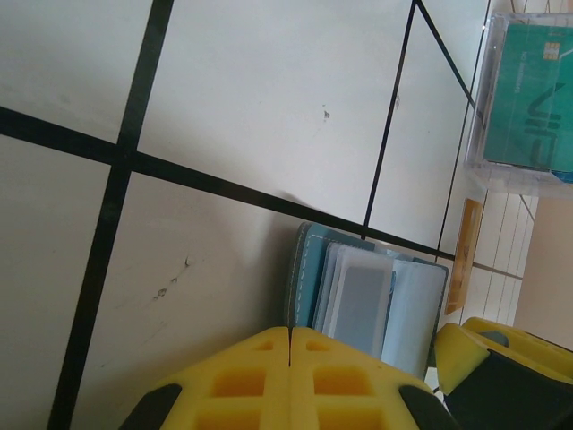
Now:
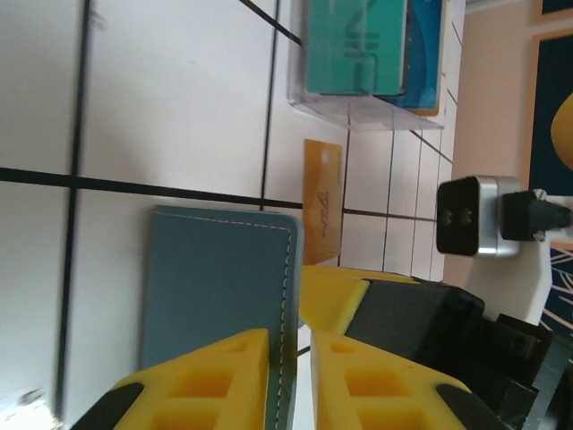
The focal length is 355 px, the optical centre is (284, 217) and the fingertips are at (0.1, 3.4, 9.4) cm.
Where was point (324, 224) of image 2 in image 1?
[462, 275]
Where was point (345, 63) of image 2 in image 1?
[524, 138]
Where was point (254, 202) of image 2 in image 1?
[433, 253]
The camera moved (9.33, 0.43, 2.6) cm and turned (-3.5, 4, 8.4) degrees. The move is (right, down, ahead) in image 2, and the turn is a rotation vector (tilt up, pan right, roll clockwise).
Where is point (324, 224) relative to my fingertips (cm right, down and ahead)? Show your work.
Match in image 1: (462, 275)
Lens distortion: small
Without the rotation = (462, 275) rotated by (3.5, -4, -8.4) degrees = (436, 228)
Parallax in x = 436 − 324 = 112 px
Pixels from centre = 436 − 284 = 152 px
Depth = (focal length × move right − pixels from centre × move ahead) / parallax = (355 × 9.33 − 152 × 2.6) / 112 = (3312.15 − 395.2) / 112 = 2916.95 / 112 = 26.0 cm
Right of the camera = (x − centre x) × depth / focal length = (324 − 284) × 26.0 / 355 = 2.9 cm
Down from the camera = (y − centre y) × depth / focal length = (224 − 217) × 26.0 / 355 = 0.5 cm
Offset = (right, down, depth) − fingertips = (2.9, 0.5, 26.0) − (0.1, 3.4, 9.4) = (2.8, -2.9, 16.6) cm
Between the fingers? no
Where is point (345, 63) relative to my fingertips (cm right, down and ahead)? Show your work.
Match in image 1: (524, 138)
Lens distortion: small
Without the rotation = (524, 138) rotated by (3.5, -4, -8.4) degrees = (478, 87)
Parallax in x = 478 − 345 = 133 px
Pixels from centre = 478 − 284 = 194 px
Depth = (focal length × move right − pixels from centre × move ahead) / parallax = (355 × 9.33 − 194 × 2.6) / 133 = (3312.15 − 504.4) / 133 = 2807.75 / 133 = 21.1 cm
Right of the camera = (x − centre x) × depth / focal length = (345 − 284) × 21.1 / 355 = 3.6 cm
Down from the camera = (y − centre y) × depth / focal length = (63 − 217) × 21.1 / 355 = -9.2 cm
Offset = (right, down, depth) − fingertips = (3.6, -9.2, 21.1) − (0.1, 3.4, 9.4) = (3.5, -12.6, 11.7) cm
Between the fingers? no
